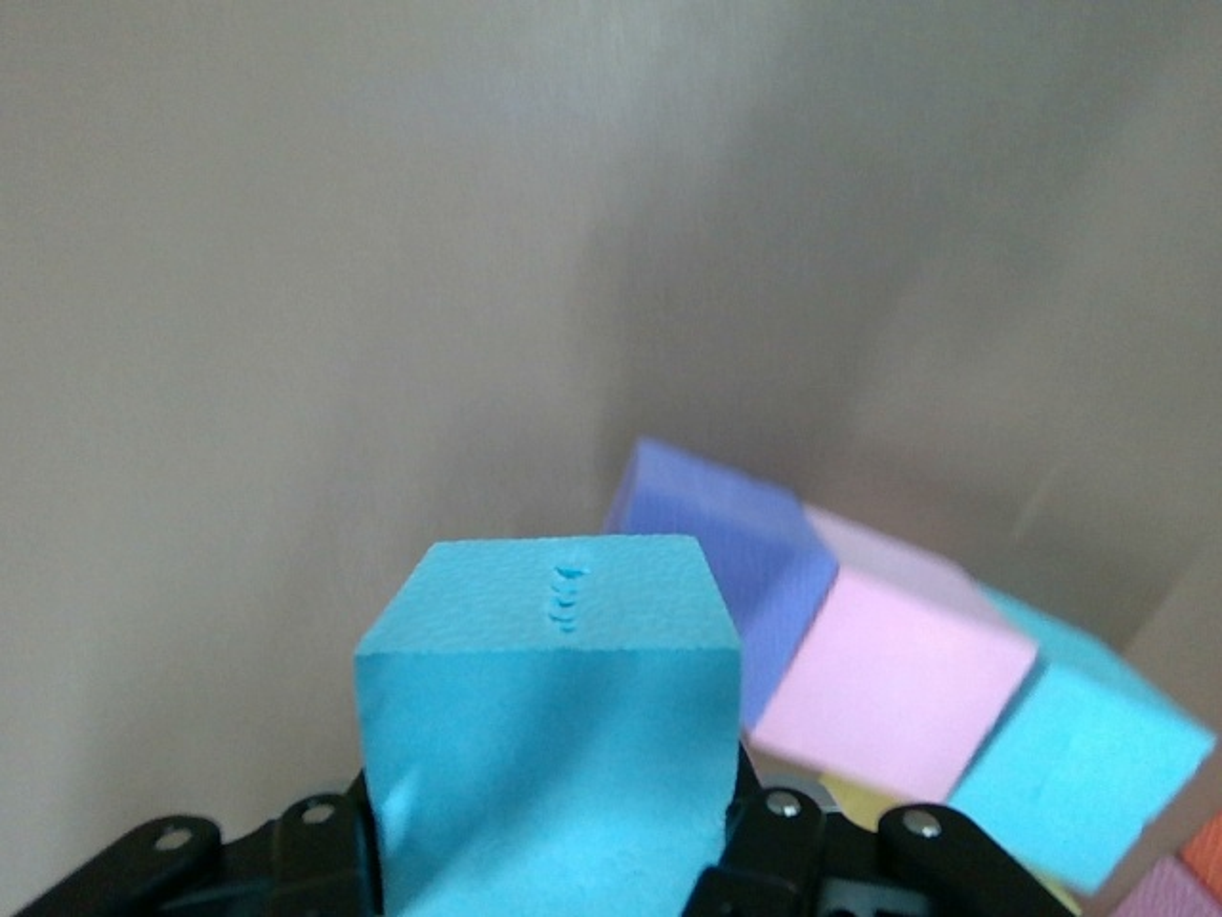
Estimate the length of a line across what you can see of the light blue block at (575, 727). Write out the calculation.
True span ≈ 5.9 cm
Edge pixels: (362, 731), (738, 724)
Span in the image = sqrt((738 - 362)^2 + (731 - 724)^2) = 376 px
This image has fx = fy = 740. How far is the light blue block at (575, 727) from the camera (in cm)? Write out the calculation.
Distance = focal length * true span / span in the image = 740 * 5.9 / 376 = 11.6 cm
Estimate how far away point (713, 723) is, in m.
0.12
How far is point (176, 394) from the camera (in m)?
0.26
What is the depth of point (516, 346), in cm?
24.9
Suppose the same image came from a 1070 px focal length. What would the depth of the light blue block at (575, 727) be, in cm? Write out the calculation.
Distance = focal length * true span / span in the image = 1070 * 5.9 / 376 = 16.8 cm
